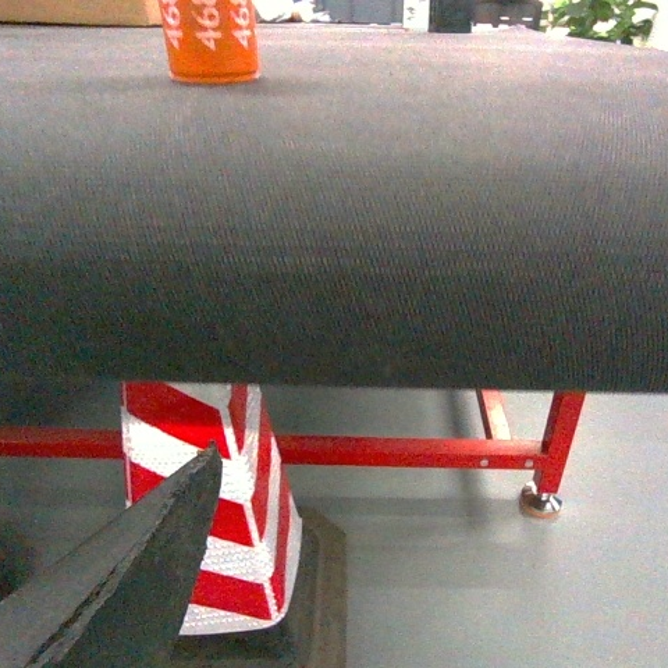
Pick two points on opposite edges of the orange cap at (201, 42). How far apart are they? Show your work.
Physical span ≈ 4.6 cm
Opposite edges: (164, 42), (256, 42)
Apparent span = 256 - 164 = 92 px
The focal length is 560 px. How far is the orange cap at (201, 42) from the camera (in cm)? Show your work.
Depth = focal length * physical span / apparent span = 560 * 4.6 / 92 = 28.0 cm
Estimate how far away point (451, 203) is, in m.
0.167
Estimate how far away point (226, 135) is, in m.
0.198
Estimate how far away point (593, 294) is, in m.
0.160
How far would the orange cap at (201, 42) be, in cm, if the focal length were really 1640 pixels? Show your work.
Depth = focal length * physical span / apparent span = 1640 * 4.6 / 92 = 82.0 cm
